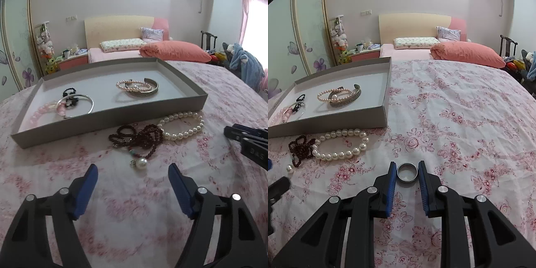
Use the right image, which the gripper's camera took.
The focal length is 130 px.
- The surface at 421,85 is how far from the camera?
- I'd say 23.3 cm.
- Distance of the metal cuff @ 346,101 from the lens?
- The depth is 20.2 cm.
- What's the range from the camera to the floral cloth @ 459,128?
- Depth: 15.9 cm.
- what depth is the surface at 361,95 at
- About 21.9 cm.
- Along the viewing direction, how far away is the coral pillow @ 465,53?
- Roughly 84.3 cm from the viewpoint.
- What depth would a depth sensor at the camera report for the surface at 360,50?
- Its depth is about 156.4 cm.
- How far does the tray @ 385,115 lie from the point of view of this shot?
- About 15.1 cm from the camera.
